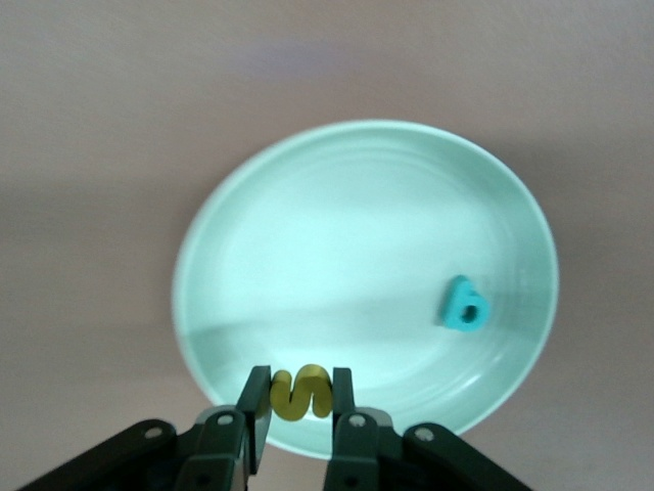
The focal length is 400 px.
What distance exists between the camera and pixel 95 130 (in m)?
0.192

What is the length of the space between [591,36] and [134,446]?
0.248 metres

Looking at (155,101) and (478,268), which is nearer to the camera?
(155,101)

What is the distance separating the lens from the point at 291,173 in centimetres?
19.6

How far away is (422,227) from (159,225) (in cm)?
14.0

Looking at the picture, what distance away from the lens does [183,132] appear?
0.194 metres

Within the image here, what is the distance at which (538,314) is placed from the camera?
0.697 ft

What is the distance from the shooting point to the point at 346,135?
184mm

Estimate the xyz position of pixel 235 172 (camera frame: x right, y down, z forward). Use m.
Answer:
(-0.048, -0.038, 0.202)

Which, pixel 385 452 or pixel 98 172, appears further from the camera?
pixel 98 172

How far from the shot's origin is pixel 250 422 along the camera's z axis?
124 millimetres

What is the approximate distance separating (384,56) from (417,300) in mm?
129

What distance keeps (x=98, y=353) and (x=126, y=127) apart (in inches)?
5.31

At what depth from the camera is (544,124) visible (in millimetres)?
200

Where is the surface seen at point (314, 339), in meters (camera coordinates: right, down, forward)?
(-0.009, 0.054, 0.231)

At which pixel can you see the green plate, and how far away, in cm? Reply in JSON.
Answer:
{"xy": [336, 204], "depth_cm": 20.6}

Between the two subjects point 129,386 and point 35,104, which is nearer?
point 35,104

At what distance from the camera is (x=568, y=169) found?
20.8 cm
